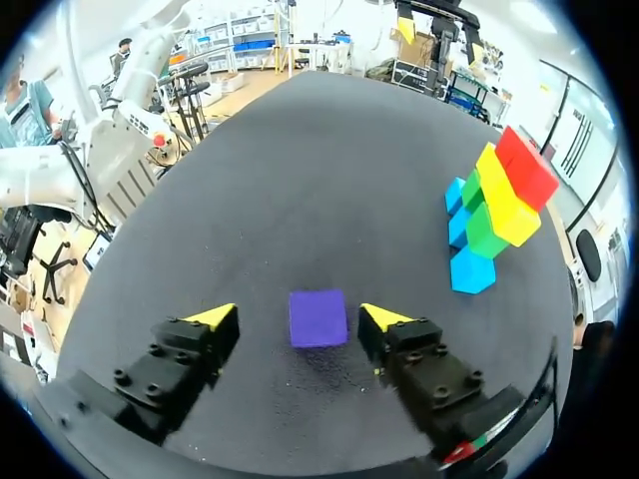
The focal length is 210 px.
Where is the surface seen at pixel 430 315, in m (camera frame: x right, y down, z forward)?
(0.092, 0.062, 0.128)

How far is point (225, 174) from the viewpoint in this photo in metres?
0.212

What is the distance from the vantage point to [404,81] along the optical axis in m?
2.378

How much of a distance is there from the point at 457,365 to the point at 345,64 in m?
4.159

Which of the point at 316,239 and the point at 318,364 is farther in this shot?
the point at 316,239

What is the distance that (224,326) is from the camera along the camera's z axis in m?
0.085

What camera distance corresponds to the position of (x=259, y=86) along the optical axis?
2601 millimetres

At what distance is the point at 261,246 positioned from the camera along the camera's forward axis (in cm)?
16.1

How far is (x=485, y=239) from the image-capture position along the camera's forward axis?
0.112 metres

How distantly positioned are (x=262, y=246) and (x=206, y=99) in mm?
3013

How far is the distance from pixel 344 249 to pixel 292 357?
3.47 inches

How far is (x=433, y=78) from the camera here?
59.57 inches

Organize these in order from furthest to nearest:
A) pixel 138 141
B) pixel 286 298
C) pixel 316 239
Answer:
pixel 138 141
pixel 316 239
pixel 286 298

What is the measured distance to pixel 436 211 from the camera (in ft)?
0.611

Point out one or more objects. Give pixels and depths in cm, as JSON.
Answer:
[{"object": "purple cube", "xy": [318, 317], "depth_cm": 10.2}]

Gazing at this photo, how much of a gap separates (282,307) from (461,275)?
0.458 ft

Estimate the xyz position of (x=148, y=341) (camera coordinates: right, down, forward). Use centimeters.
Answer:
(-12.1, 8.3, 11.1)

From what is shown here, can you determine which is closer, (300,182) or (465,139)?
(300,182)
